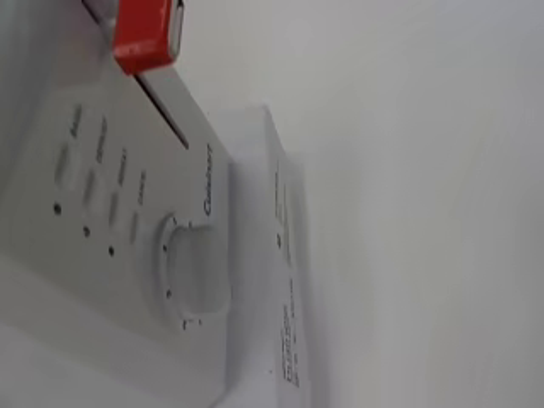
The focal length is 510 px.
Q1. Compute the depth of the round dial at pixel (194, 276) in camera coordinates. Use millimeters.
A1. 212

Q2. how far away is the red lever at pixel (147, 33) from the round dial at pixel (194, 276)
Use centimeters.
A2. 9.6

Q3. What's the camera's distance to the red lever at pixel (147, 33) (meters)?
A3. 0.170

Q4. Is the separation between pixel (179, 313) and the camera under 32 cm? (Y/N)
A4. Y

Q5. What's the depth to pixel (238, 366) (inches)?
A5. 9.7

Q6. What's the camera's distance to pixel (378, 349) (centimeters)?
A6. 28.7

